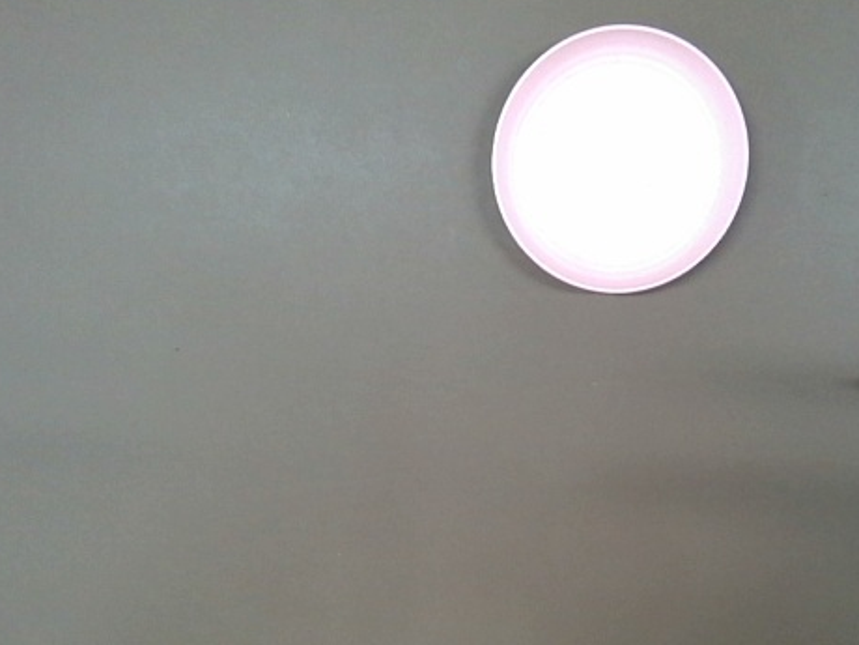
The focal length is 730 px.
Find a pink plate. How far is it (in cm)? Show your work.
Position in the image: (622, 144)
Edge pixels: (620, 25), (620, 292)
Size in the image = 292 - 25 = 267 px
True size: about 19.8 cm
Distance from the camera = focal length * true size / size in the image = 730 * 19.8 / 267 = 54.1 cm
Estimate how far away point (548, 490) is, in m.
0.653
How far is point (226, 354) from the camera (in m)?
0.636
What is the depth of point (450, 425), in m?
0.642
